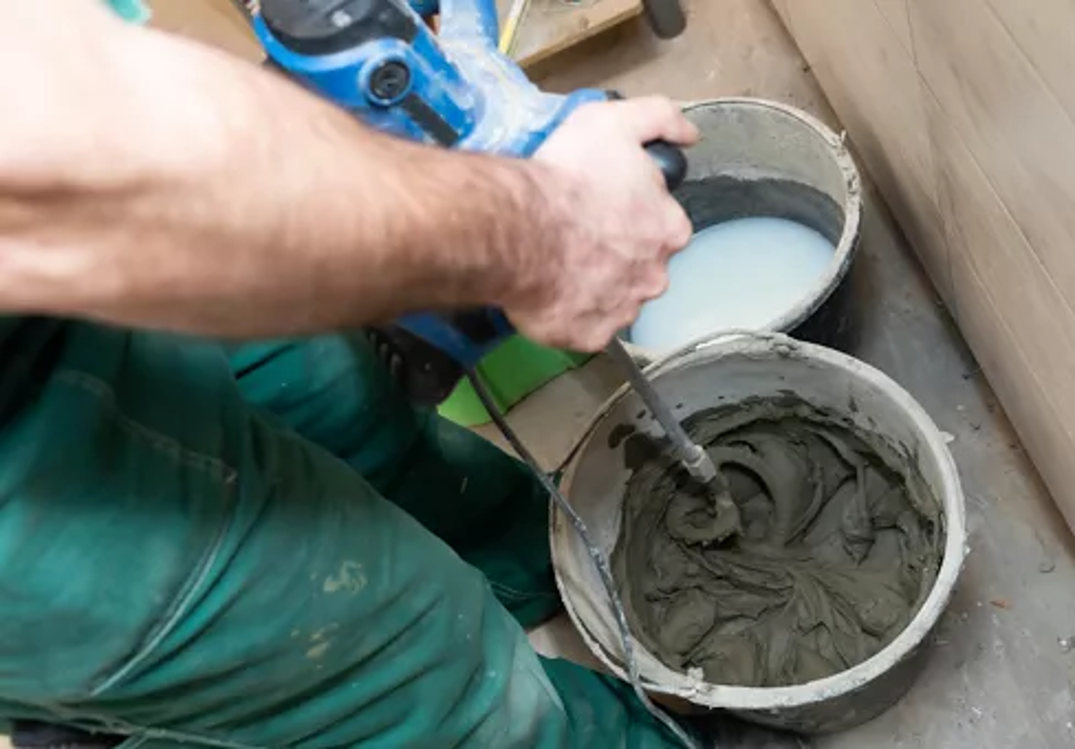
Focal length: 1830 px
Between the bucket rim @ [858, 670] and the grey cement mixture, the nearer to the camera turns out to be the bucket rim.
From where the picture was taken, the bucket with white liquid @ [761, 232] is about 1.69 meters away.
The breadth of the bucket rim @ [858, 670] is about 0.30 meters.
